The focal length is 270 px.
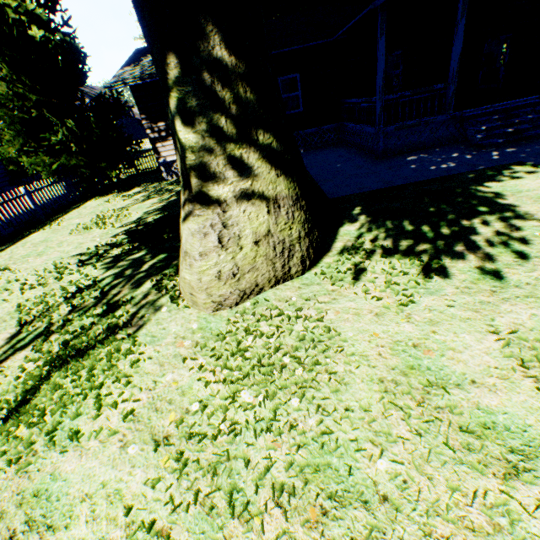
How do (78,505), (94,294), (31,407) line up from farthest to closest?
(94,294) > (31,407) > (78,505)

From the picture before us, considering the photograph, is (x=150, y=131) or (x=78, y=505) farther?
(x=150, y=131)

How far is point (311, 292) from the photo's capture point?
4.23 m

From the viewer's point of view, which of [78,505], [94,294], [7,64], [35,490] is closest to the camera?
[78,505]

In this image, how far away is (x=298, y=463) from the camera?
229cm

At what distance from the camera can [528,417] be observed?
227cm

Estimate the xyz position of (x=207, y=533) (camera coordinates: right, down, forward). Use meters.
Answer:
(-0.47, 1.96, 2.01)

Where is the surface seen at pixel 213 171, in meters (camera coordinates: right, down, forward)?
(-0.78, -1.37, 3.76)

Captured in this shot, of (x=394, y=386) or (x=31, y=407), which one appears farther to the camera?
(x=31, y=407)

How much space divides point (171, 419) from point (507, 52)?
2011cm

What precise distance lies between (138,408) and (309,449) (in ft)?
6.39

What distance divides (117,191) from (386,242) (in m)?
15.3

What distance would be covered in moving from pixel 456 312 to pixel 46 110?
56.5ft

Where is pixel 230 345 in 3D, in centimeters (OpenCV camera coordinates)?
(-52, 100, 358)

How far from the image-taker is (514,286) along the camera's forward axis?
3549 millimetres

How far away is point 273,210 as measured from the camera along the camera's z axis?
4.11 meters

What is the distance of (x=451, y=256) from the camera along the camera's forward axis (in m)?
4.34

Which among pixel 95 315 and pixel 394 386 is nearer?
pixel 394 386

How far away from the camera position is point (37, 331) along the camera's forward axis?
471 centimetres

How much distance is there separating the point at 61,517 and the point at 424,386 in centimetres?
342

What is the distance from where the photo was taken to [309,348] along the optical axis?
330cm

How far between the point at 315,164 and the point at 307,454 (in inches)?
451

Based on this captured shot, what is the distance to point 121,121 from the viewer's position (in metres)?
48.8
